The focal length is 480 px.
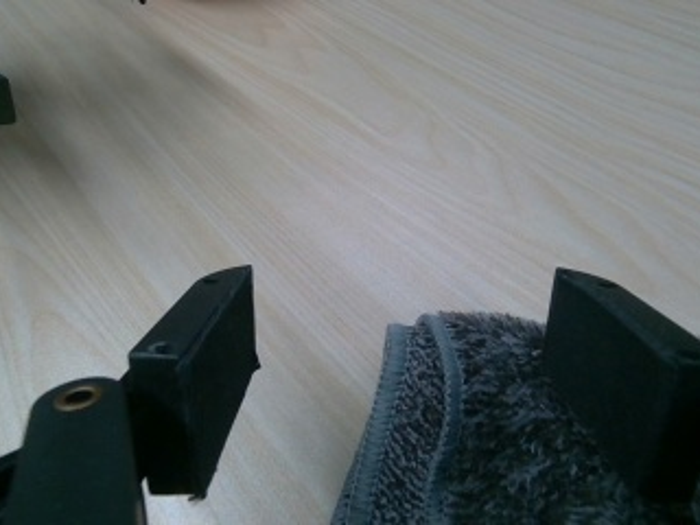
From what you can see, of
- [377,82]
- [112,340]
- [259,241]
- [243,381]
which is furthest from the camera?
[377,82]

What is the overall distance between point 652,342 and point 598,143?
0.558 ft

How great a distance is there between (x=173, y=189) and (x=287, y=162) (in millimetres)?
51

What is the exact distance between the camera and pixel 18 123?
9.71 inches

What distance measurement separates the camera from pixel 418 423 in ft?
0.396

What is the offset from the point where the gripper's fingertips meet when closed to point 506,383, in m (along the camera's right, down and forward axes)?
(0.029, 0.024, 0.005)

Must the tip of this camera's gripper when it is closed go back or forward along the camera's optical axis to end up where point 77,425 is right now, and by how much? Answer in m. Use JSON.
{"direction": "back", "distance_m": 0.054}

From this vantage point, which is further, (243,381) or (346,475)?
(346,475)

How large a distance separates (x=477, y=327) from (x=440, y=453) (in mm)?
36

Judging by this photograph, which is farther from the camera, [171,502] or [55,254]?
[55,254]

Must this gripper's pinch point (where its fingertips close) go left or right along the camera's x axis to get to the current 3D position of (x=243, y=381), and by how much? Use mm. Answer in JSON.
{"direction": "left", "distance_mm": 30}

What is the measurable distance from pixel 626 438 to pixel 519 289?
96mm

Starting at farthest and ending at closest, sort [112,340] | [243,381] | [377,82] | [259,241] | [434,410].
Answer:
[377,82], [259,241], [112,340], [434,410], [243,381]

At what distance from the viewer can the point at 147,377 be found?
2.58 inches

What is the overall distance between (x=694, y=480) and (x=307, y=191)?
16.3 centimetres

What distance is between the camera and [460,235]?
185mm

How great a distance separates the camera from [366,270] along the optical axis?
177 millimetres

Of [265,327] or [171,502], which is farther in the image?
[265,327]

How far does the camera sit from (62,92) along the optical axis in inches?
10.30

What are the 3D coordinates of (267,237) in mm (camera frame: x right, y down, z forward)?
(-32, -10, 189)

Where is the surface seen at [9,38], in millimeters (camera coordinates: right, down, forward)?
(-218, -144, 304)

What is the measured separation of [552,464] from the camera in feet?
0.366

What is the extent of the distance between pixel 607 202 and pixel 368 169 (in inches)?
3.91

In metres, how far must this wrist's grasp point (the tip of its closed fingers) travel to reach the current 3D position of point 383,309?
0.055

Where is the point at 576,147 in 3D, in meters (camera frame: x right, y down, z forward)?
(0.102, -0.052, 0.212)

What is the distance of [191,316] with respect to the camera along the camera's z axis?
77mm

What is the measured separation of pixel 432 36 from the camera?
27.7 centimetres
